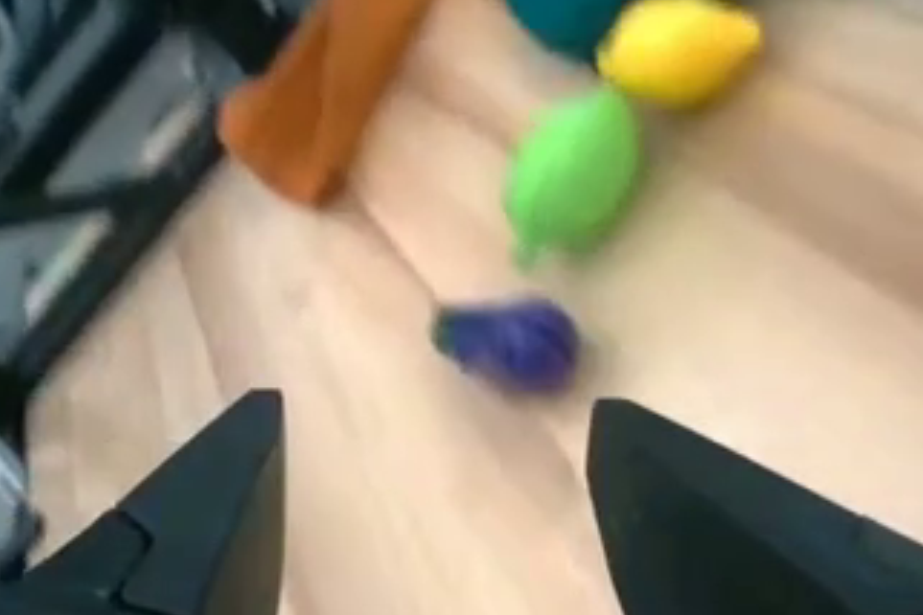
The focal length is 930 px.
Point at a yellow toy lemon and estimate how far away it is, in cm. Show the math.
Pixel: (680, 44)
Edge pixels: (620, 20), (733, 77)
Apparent size = √((733 - 620)² + (77 - 20)²) = 127 px
True size ≈ 5.0 cm
Distance from the camera = focal length × true size / apparent size = 930 × 5.0 / 127 = 36.6 cm
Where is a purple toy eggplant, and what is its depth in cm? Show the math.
Pixel: (507, 340)
Edge pixels: (506, 303), (506, 389)
Apparent size = 389 - 303 = 86 px
True size ≈ 3.3 cm
Distance from the camera = focal length × true size / apparent size = 930 × 3.3 / 86 = 35.7 cm
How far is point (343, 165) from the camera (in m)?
0.57
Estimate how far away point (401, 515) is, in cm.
39.1
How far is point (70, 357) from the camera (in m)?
0.77
